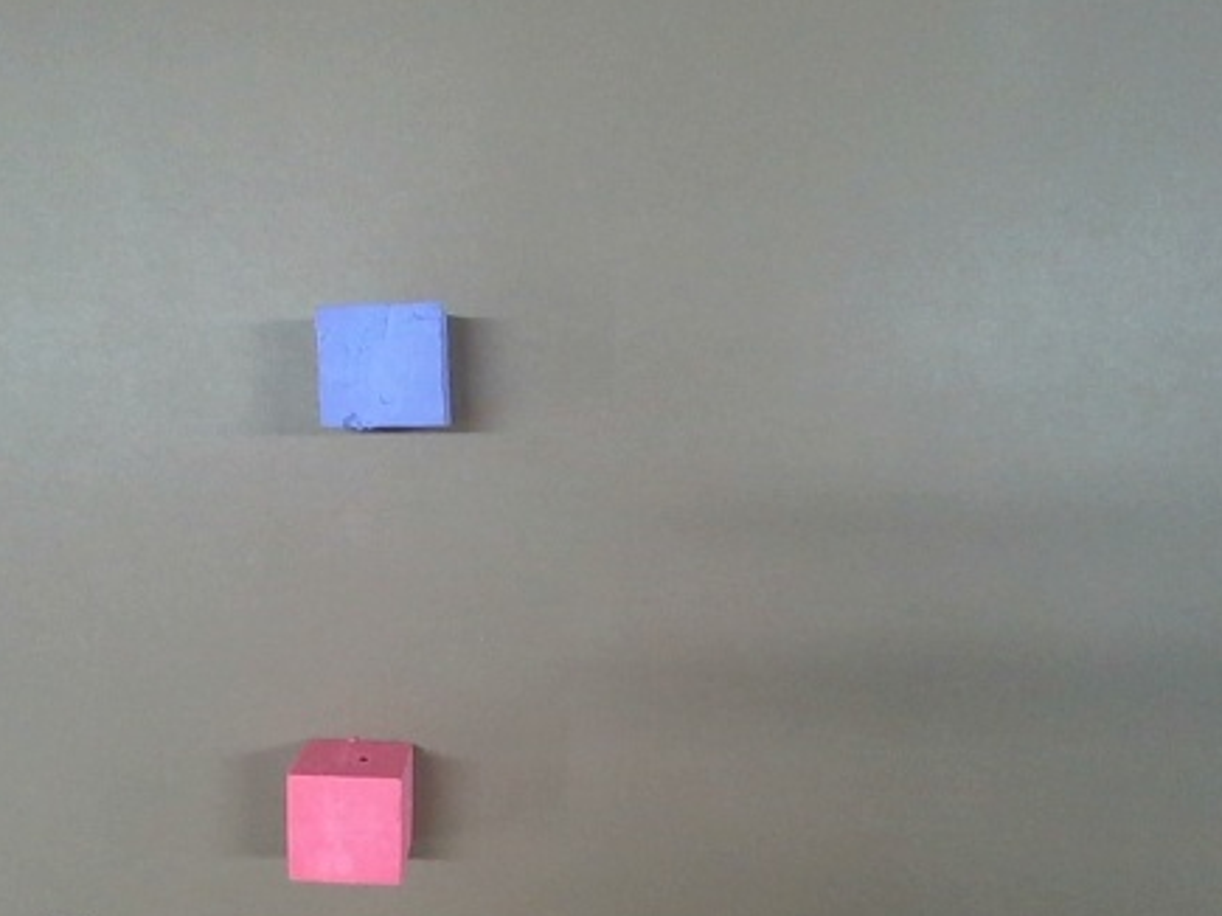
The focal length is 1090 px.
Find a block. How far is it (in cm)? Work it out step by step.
Location: (346, 782)
Edges: (347, 883), (351, 740)
Size in pixels = √((351 - 347)² + (883 - 740)²) = 143 px
True size ≈ 7.8 cm
Depth = focal length · true size / size in pixels = 1090 · 7.8 / 143 = 59.5 cm
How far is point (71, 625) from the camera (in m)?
0.61
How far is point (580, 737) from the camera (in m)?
0.62
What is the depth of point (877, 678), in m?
0.61
